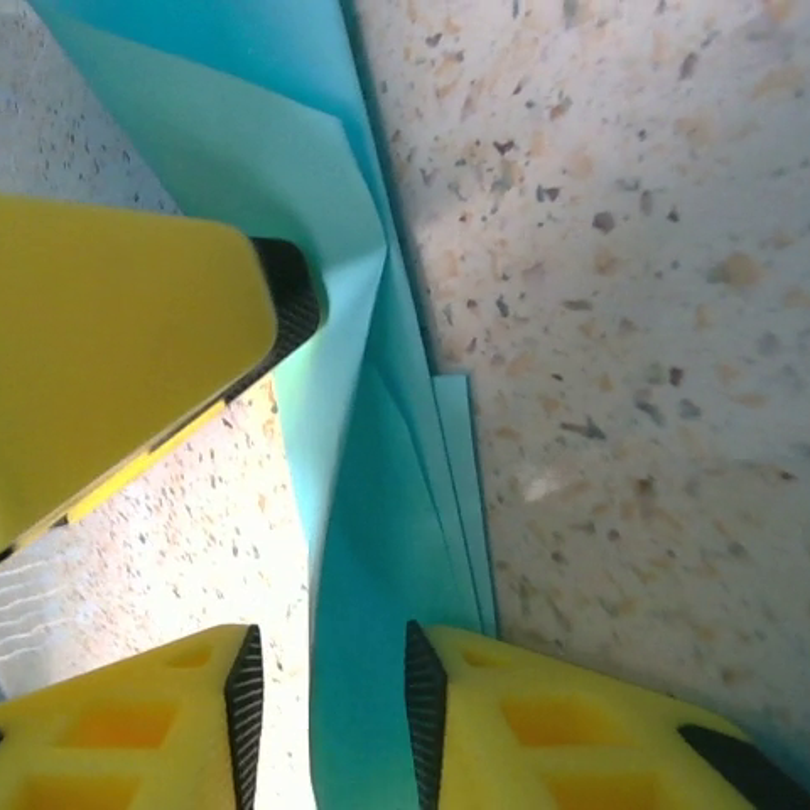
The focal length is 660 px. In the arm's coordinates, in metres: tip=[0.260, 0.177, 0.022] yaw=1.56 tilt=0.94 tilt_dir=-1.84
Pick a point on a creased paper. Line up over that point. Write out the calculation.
Creased paper: at (373, 507)
Spot straight below the gripper: (404, 624)
Offset right in the image ≈ -0.007 m
Offset up in the image ≈ 0.017 m
Image right, in the arm's axes = (cos(yaw), sin(yaw)) = (cos(1.56), sin(1.56)) = (0.011, 1.000)
Image up, in the arm's axes = (-sin(yaw), cos(yaw)) = (-1.000, 0.011)
Move = offset right × image right + offset up × image up = -0.007 × (0.011, 1.000) + 0.017 × (-1.000, 0.011) = (-0.017, -0.007) m
New position = tip + move = (0.260, 0.177) + (-0.017, -0.007) = (0.243, 0.170) m
Length of the move = √((-0.017)² + (-0.007)²) = 0.018 m
Lined up before moving (within 0.02 m)? 0.018 < 0.02, so yes
